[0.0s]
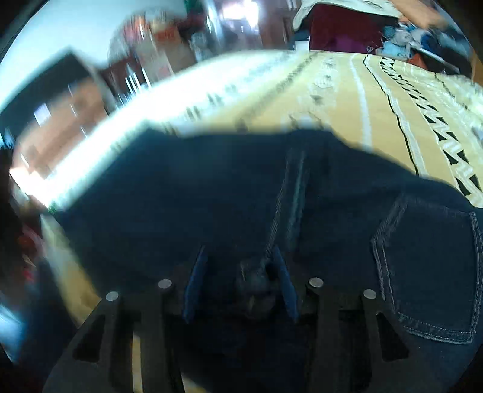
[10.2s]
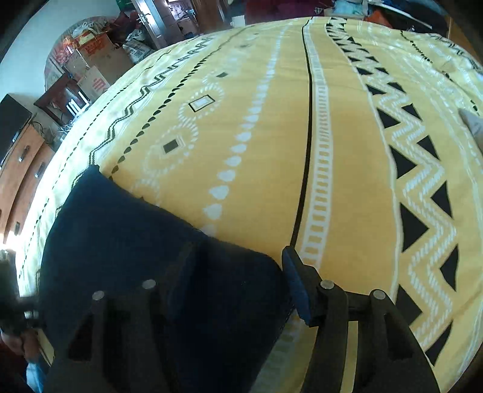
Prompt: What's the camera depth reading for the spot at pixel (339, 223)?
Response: roughly 5.6 inches

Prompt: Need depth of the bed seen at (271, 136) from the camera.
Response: roughly 8.3 inches

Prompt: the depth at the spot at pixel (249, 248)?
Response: roughly 6.0 inches

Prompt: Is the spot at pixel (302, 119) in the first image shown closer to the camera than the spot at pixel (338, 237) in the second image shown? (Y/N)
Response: N

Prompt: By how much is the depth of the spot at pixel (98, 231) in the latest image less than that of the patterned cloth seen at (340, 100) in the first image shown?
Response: 5.1 inches

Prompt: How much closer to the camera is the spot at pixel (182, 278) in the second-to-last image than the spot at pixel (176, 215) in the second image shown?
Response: 3.9 inches

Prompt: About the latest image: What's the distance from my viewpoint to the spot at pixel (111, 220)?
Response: roughly 6.8 inches

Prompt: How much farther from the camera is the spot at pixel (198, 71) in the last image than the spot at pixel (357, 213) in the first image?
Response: 8.4 inches

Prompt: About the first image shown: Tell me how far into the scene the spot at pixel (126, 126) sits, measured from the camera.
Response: roughly 16.6 inches

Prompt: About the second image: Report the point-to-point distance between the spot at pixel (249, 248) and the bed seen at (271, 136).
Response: roughly 5.2 inches

